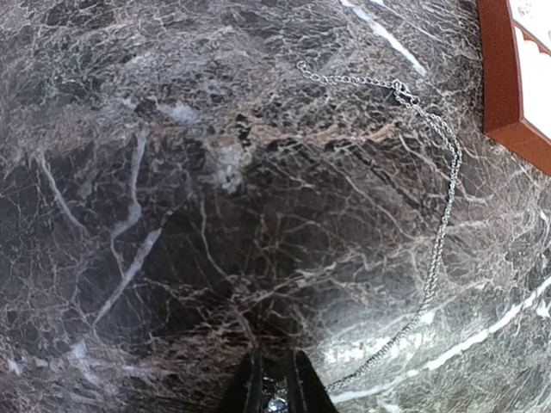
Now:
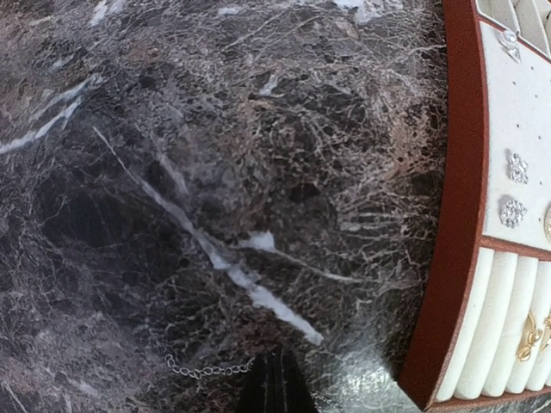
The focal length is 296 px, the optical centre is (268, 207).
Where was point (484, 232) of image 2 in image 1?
[513, 18]
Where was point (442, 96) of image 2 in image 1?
out of view
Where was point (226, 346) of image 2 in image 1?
[355, 59]
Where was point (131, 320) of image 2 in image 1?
[264, 31]
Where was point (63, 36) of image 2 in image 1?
out of view
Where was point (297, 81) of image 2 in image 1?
out of view
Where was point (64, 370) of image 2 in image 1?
[154, 94]
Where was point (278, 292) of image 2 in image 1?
[390, 29]
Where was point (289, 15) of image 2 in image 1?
out of view
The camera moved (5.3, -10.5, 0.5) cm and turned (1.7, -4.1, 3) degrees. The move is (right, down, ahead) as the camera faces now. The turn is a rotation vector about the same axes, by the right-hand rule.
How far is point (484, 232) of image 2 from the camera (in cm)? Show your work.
Match in image 1: (513, 18)
Lens distortion: too large to triangulate
Depth: about 7.7 cm
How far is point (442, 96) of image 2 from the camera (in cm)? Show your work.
Match in image 1: out of view, so can't triangulate
Depth: about 10.3 cm
